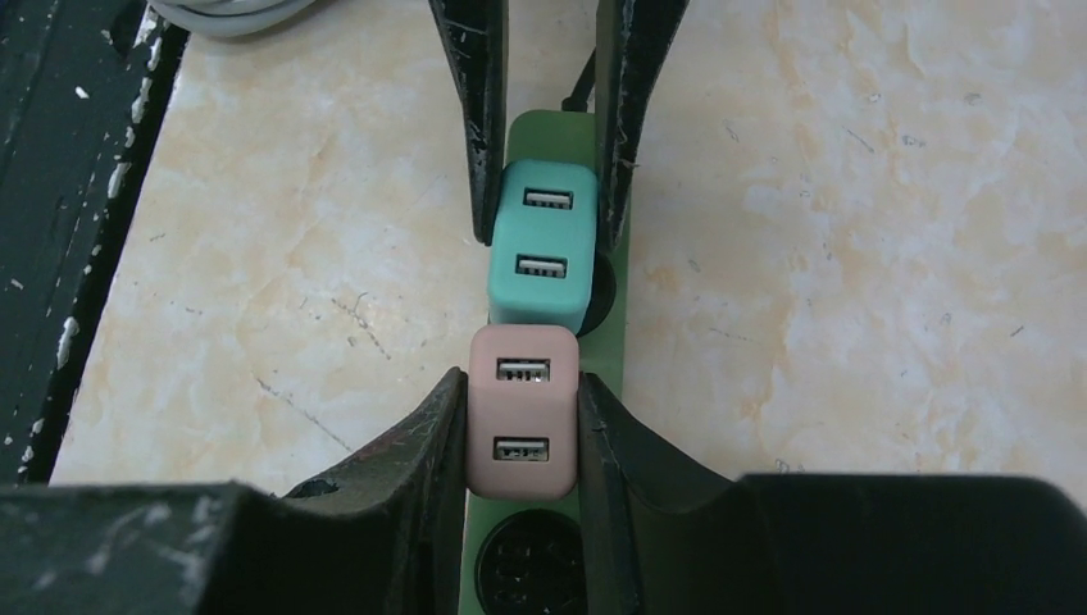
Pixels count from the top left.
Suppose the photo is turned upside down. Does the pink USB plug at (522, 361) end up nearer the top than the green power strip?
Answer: yes
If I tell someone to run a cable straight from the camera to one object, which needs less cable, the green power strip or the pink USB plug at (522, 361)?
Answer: the pink USB plug
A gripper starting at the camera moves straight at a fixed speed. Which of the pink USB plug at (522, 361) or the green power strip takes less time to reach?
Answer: the pink USB plug
